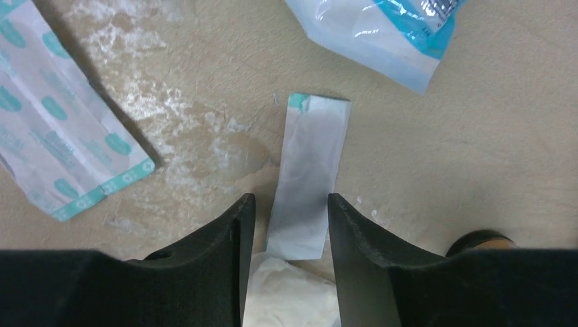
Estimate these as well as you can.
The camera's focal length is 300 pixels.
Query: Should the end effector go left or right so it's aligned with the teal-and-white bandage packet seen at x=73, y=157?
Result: Left
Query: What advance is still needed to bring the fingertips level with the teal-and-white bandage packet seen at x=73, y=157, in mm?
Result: 7 millimeters
